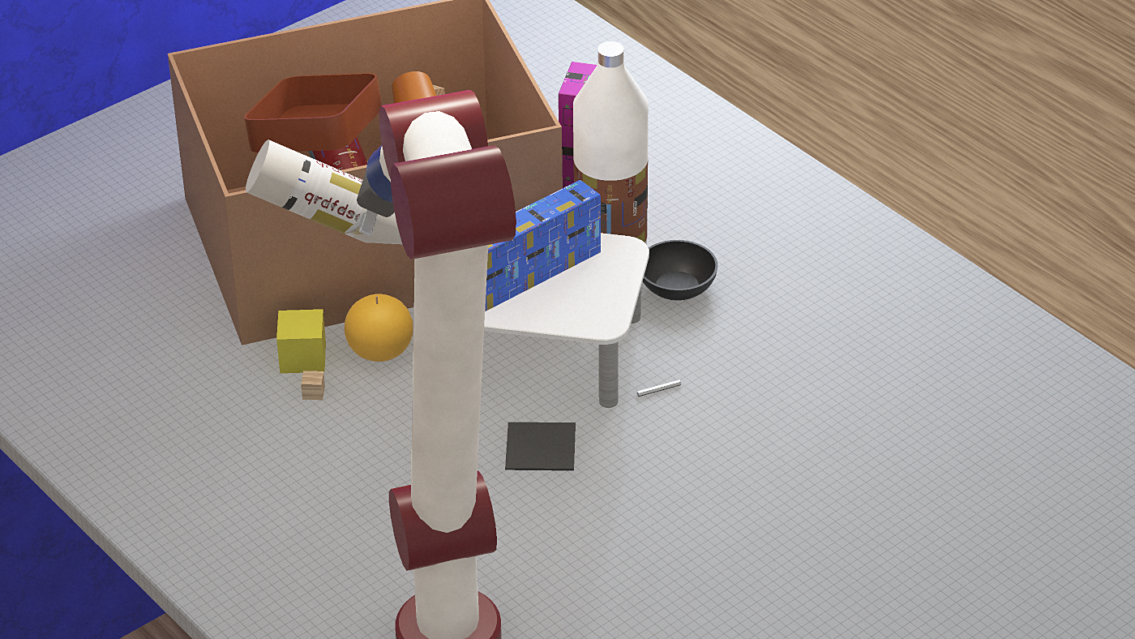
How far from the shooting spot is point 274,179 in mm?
2964

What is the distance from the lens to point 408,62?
3.543 m

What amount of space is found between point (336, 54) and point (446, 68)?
0.149 metres

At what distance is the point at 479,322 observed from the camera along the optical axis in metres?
2.574

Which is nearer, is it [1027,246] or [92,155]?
[92,155]

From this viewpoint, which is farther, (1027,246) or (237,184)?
(1027,246)

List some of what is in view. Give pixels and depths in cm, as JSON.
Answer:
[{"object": "tile", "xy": [540, 446], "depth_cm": 320.4}, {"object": "cube", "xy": [313, 385], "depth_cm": 325.9}]

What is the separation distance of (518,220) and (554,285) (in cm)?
9.5

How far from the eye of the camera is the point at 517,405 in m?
3.262

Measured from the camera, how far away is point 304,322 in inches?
129.86

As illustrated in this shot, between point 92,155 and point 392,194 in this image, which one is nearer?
point 392,194

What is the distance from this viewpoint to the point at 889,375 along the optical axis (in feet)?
10.808

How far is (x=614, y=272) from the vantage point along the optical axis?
10.741ft

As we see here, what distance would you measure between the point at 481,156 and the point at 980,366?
1.040 metres

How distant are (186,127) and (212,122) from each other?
98mm

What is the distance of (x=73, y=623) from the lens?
4.180 metres

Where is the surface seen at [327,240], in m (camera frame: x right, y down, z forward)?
(-0.278, -0.091, 3.293)

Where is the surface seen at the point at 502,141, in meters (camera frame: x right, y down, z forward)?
(-0.075, -0.206, 3.287)
